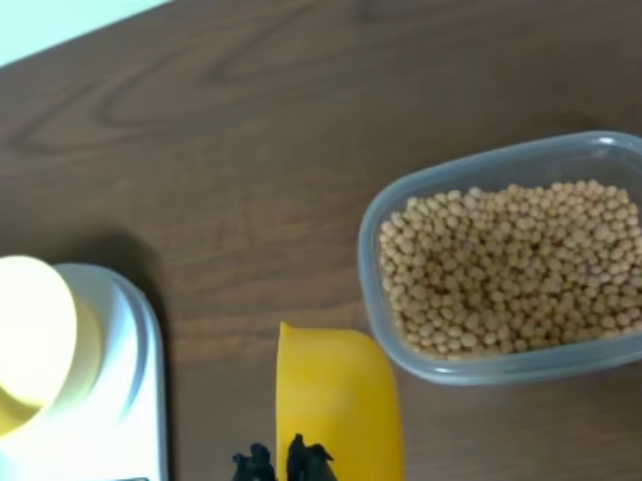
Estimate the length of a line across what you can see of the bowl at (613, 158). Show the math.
True size: about 12.2 cm
Edge pixels: (515, 146), (561, 376)
Size in the image = sqrt((561 - 515)^2 + (376 - 146)^2) = 235 px
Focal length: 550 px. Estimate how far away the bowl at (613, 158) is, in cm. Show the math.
Distance from the camera = focal length * true size / size in the image = 550 * 12.2 / 235 = 28.6 cm
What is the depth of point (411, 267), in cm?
29.4
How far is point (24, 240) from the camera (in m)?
0.48
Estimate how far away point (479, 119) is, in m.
0.38
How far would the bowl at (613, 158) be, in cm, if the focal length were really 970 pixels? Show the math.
Distance from the camera = focal length * true size / size in the image = 970 * 12.2 / 235 = 50.4 cm
